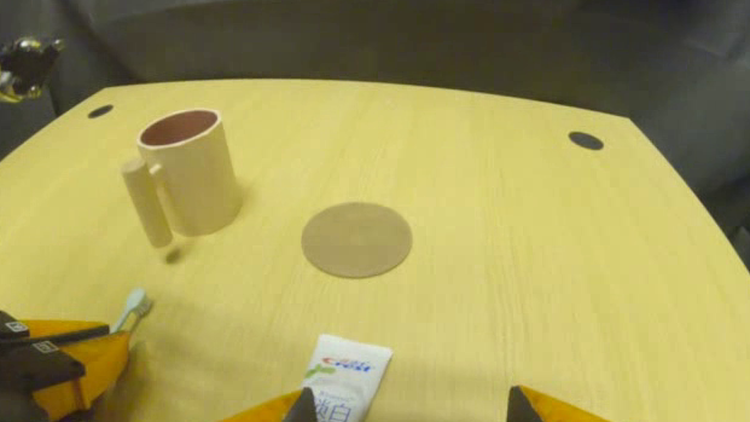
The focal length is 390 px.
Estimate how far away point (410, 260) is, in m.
0.316
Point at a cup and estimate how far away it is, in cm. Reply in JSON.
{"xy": [182, 145], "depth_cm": 26.1}
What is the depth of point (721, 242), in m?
0.360
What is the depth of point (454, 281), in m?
0.302
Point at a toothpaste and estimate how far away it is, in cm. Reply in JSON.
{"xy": [349, 363], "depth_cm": 23.6}
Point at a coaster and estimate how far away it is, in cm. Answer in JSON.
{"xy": [354, 238], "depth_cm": 33.0}
